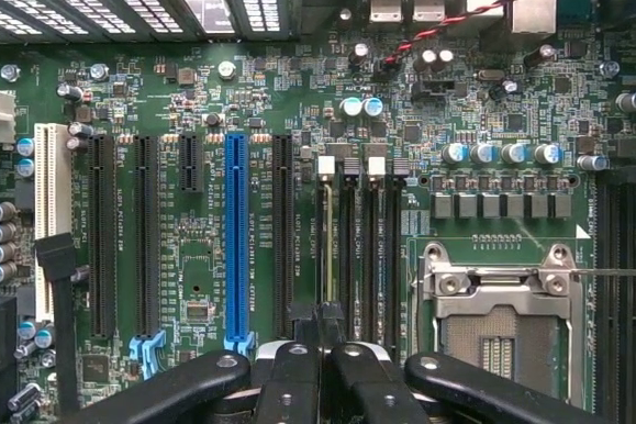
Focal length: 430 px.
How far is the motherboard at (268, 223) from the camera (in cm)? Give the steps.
Actual span: about 26.6 cm
Opposite edges: (14, 229), (595, 217)
Span in the image = sqrt((595 - 14)^2 + (229 - 217)^2) = 581 px
Depth = focal length * actual span / span in the image = 430 * 26.6 / 581 = 19.7 cm
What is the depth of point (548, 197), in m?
0.191
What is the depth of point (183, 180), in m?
0.189
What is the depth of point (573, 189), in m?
0.193
